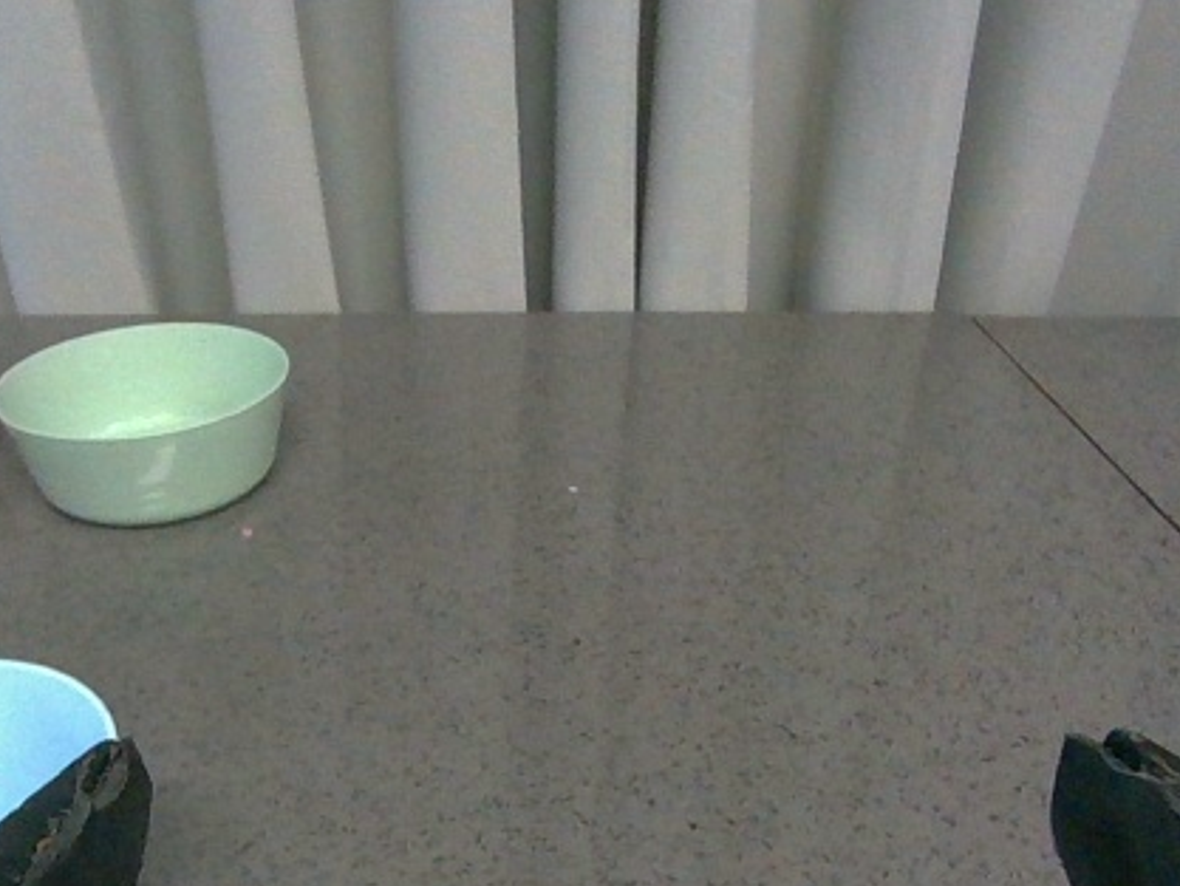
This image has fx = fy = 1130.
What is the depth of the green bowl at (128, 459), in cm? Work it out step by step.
True size ≈ 10.0 cm
Edges: (14, 440), (281, 407)
Size in the image = √((281 − 14)² + (440 − 407)²) = 269 px
Depth = focal length × true size / size in the image = 1130 × 10.0 / 269 = 42.0 cm
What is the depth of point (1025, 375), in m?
0.565
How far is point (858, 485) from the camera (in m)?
0.469
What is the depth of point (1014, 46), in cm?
58.7
